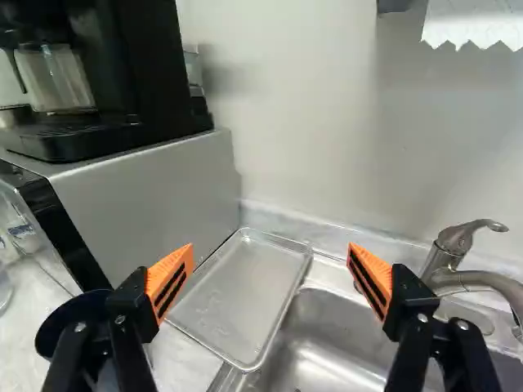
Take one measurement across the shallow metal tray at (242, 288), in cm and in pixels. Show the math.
Actual span ≈ 31.4 cm
Edge pixels: (210, 348), (273, 235)
Apparent span = √((273 − 210)² + (348 − 235)²) = 129 px
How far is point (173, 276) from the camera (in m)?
0.143
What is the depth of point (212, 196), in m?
0.463
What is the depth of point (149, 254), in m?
0.341
